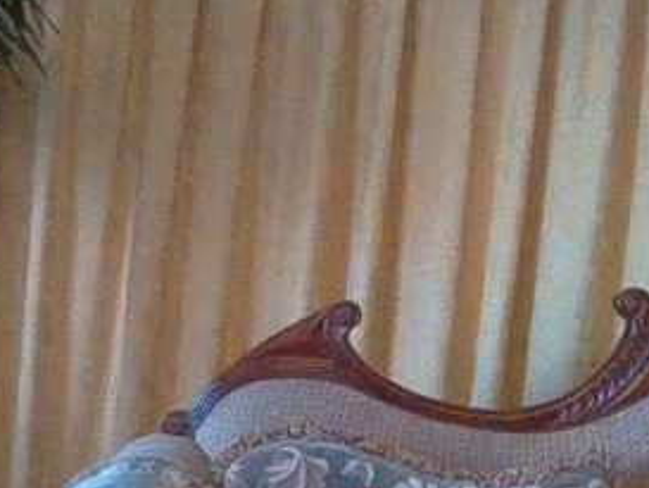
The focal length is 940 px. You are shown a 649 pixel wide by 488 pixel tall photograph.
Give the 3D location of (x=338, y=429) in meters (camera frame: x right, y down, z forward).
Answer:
(0.025, 0.355, 1.788)

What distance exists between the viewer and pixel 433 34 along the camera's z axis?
7.946ft

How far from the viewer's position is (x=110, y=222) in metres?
2.472

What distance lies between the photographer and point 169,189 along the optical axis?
2.457 metres

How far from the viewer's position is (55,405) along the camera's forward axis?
2477mm

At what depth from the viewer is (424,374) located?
2415 millimetres

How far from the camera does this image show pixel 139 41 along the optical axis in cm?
245.8

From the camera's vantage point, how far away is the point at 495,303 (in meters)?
2.413

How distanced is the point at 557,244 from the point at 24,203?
4.557 ft

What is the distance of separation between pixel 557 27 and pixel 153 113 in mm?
1042

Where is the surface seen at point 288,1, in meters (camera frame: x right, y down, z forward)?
(-0.096, -0.621, 2.441)

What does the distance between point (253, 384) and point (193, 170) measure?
774 mm

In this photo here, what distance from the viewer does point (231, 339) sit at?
2438 millimetres

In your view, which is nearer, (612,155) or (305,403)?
(305,403)

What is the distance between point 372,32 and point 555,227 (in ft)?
2.207

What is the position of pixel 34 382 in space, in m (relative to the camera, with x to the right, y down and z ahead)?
(-0.782, 0.371, 2.451)

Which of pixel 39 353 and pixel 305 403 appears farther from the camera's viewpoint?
pixel 39 353

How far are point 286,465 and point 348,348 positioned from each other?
0.358m

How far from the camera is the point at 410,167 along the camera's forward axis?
95.60 inches

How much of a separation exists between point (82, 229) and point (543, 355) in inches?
48.95
